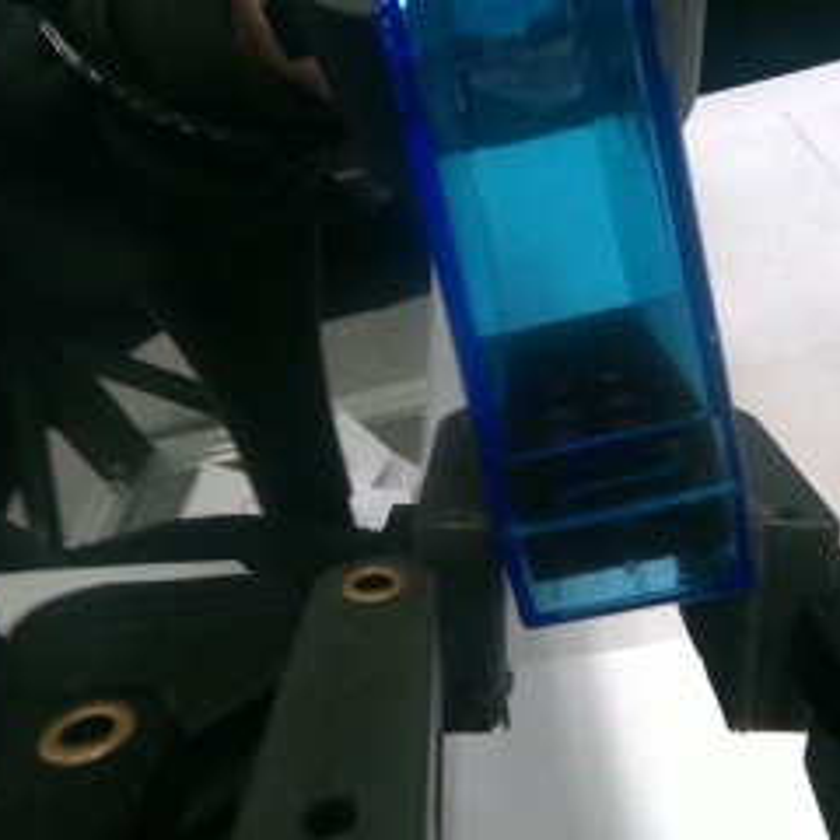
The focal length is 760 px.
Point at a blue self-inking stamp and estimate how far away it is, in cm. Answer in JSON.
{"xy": [663, 516], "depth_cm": 7.6}
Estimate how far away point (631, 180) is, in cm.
7.4
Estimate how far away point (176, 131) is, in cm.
26.7
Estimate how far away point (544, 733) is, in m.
0.197
